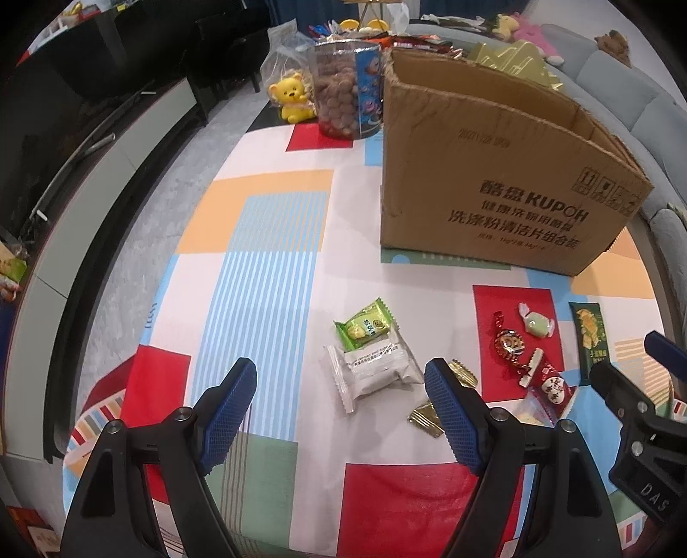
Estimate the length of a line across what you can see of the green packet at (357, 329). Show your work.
Actual size: about 4.4 cm
Edges: (340, 339), (390, 311)
Apparent size = sqrt((390 - 340)^2 + (339 - 311)^2) = 57 px
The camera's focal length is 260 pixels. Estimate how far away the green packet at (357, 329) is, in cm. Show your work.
Depth = focal length * actual size / apparent size = 260 * 4.4 / 57 = 20.1 cm
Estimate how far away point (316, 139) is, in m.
0.342
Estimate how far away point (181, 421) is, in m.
0.067
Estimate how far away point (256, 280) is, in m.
0.241
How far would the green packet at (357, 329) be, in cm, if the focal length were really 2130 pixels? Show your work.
Depth = focal length * actual size / apparent size = 2130 * 4.4 / 57 = 164.4 cm
